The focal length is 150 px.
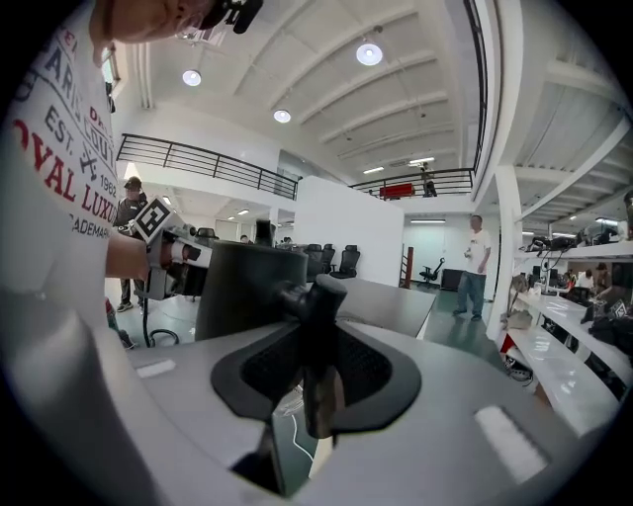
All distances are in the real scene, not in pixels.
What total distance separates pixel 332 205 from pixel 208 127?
475.7 cm

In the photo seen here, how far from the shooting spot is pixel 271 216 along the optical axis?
4.912m

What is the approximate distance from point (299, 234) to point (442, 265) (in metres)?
4.916

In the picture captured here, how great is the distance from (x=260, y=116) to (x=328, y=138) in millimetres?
2992

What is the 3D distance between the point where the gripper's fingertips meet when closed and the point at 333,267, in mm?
3803

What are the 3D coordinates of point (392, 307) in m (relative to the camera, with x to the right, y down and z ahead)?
(0.378, 0.311, 0.701)

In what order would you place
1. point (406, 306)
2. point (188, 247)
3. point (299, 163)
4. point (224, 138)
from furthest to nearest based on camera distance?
point (299, 163), point (224, 138), point (406, 306), point (188, 247)

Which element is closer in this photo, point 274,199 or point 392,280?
point 392,280

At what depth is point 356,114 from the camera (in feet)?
14.469

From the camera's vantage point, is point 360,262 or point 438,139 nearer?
point 360,262

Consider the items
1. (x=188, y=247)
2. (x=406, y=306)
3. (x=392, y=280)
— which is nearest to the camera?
(x=188, y=247)

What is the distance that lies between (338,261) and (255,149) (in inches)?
185.87

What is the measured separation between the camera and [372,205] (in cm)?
336.3

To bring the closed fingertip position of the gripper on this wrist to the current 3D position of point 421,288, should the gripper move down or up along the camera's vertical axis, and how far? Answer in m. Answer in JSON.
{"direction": "down", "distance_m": 1.184}

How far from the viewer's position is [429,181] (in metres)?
3.744

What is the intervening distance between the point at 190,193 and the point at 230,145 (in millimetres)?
1995

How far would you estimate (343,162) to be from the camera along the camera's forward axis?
7161 millimetres

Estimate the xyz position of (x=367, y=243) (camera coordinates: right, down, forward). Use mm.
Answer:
(1118, -108, 3384)

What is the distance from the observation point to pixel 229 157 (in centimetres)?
375.5

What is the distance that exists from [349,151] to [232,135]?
517.8 centimetres

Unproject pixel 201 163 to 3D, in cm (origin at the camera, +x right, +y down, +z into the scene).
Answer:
(-347.8, -249.4, 333.8)

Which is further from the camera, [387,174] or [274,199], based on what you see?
[387,174]

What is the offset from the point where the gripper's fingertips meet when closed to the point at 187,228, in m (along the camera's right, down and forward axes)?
(-0.227, -0.088, 0.105)

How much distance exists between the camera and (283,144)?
16.522ft

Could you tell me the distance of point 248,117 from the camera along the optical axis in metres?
3.982

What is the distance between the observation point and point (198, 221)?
6517mm

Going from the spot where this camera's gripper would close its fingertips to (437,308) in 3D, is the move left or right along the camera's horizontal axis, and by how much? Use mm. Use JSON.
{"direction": "right", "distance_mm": 2460}
